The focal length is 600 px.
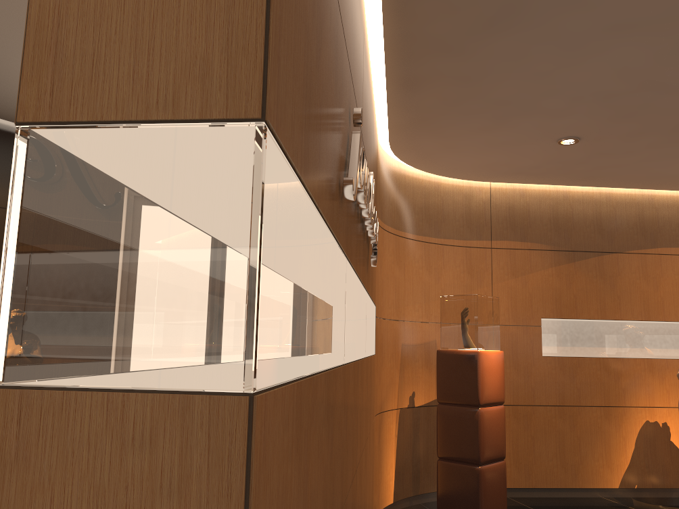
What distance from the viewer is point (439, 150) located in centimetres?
551

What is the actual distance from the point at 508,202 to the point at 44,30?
613 cm

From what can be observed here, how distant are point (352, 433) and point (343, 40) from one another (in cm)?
159

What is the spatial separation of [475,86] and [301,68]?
3208 mm

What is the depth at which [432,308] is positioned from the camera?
6.19 meters

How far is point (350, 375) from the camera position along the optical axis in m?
2.48

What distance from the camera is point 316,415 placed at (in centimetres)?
147

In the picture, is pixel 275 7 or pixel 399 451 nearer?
pixel 275 7

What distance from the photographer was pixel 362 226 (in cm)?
322

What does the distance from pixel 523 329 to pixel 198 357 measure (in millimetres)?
6011

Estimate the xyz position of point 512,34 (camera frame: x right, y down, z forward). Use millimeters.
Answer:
(995, -1269, 3446)

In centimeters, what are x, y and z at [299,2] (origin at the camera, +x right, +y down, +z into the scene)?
(-8, -50, 118)

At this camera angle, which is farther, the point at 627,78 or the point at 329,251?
the point at 627,78

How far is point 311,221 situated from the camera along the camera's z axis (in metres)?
1.39

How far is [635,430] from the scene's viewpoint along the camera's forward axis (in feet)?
20.9

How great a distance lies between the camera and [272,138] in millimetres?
966

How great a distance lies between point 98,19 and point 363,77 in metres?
2.37

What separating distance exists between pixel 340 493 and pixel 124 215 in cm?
151

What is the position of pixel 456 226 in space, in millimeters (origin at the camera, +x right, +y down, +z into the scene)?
(1259, -307, 6469)

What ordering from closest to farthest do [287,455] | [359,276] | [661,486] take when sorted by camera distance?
[287,455], [359,276], [661,486]

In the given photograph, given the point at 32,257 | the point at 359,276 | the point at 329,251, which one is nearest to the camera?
the point at 32,257

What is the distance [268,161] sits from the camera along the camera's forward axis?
3.08 ft

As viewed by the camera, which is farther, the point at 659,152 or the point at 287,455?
the point at 659,152
